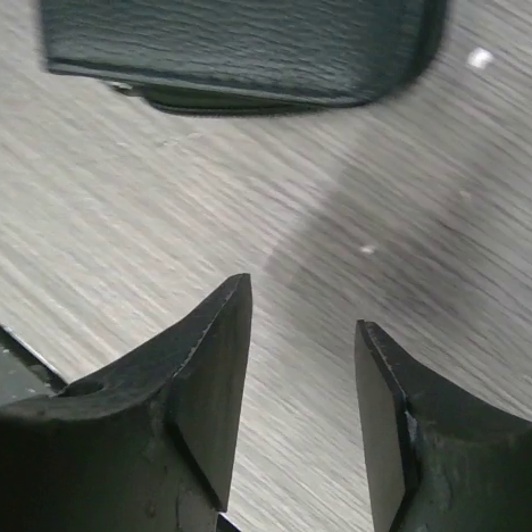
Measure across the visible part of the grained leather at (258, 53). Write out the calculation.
Physical size ≈ 10.7 cm
Edge pixels: (44, 53), (433, 53)
Apparent size = 433 - 44 = 389 px
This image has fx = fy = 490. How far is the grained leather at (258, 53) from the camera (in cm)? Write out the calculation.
Depth = focal length × physical size / apparent size = 490 × 10.7 / 389 = 13.5 cm
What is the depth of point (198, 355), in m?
0.10
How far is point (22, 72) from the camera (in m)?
0.18
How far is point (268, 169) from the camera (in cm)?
16.1
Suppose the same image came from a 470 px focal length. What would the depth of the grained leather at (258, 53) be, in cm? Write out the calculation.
Depth = focal length × physical size / apparent size = 470 × 10.7 / 389 = 12.9 cm
